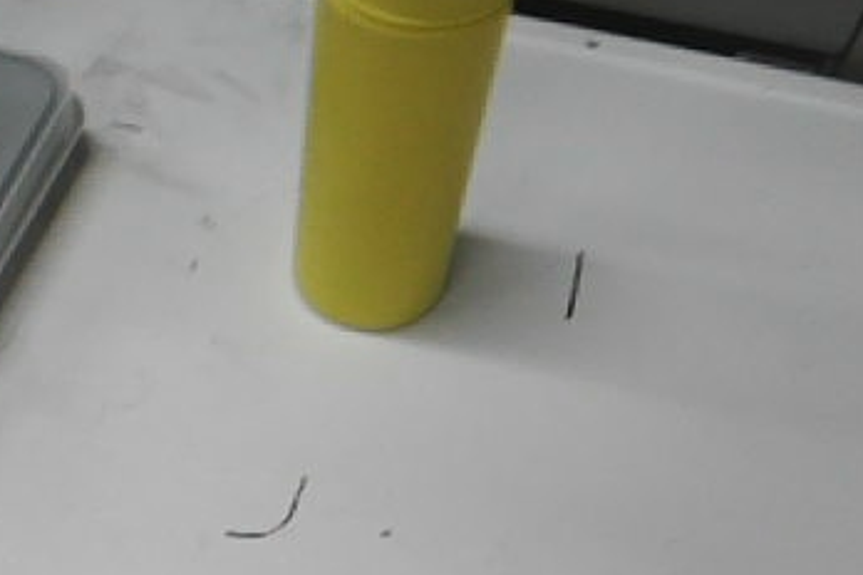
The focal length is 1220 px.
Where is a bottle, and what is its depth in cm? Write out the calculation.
Position in the image: (398, 97)
Edge pixels: (314, 40), (489, 96)
Apparent span = sqrt((489 - 314)**2 + (96 - 40)**2) = 184 px
Real span ~ 6.1 cm
Depth = focal length * real span / apparent span = 1220 * 6.1 / 184 = 40.4 cm
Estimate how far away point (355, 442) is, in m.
0.456
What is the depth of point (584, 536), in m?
0.439
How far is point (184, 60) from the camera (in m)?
0.575
